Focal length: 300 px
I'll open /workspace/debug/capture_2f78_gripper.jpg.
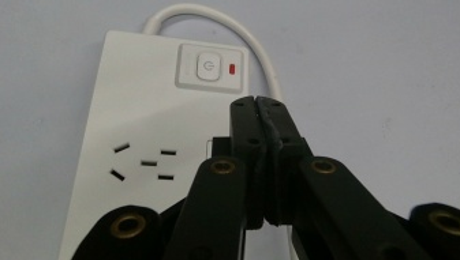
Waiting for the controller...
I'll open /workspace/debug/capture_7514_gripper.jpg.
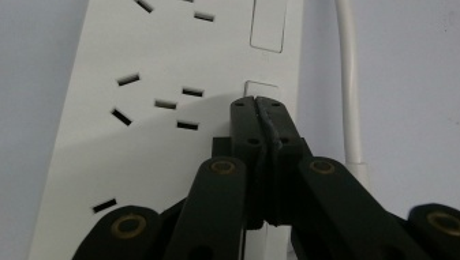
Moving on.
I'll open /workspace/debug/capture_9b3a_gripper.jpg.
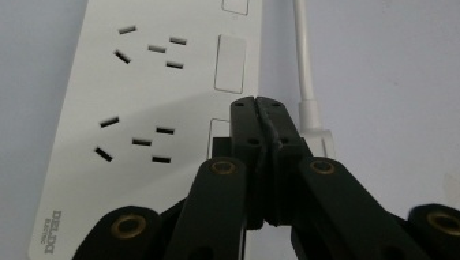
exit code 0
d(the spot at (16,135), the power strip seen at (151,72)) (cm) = 6.9
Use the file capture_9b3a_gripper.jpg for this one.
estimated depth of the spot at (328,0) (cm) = 20.6
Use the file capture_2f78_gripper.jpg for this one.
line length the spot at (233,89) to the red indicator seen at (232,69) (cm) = 1.2
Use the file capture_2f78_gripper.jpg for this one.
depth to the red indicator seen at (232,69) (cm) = 17.4
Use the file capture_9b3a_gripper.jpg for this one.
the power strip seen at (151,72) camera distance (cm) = 13.6
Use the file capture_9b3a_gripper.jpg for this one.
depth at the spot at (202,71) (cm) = 14.3
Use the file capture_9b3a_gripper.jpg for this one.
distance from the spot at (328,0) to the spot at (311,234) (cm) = 18.6
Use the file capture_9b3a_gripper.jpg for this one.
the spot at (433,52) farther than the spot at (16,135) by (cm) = 8.7
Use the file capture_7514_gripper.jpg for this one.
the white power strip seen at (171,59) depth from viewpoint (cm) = 11.3
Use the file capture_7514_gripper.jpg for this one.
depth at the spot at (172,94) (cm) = 11.1
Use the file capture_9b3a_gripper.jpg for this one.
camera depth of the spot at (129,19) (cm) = 13.9
